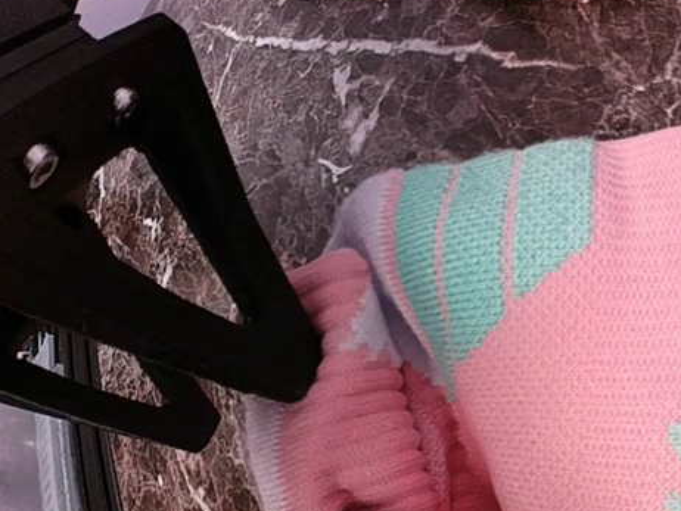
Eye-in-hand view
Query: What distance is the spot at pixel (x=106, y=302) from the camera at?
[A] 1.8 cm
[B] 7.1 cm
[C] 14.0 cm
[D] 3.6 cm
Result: [B] 7.1 cm
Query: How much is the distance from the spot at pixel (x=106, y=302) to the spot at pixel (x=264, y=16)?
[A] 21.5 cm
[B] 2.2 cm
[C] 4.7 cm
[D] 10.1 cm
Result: [A] 21.5 cm
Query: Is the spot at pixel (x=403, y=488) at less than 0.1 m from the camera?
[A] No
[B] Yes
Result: [B] Yes
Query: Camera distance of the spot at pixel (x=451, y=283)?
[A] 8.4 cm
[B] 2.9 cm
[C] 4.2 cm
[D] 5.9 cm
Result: [A] 8.4 cm
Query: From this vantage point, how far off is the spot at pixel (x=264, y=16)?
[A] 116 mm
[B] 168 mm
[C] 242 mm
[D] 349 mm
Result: [C] 242 mm
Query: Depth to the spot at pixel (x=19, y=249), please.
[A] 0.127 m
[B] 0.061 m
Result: [B] 0.061 m
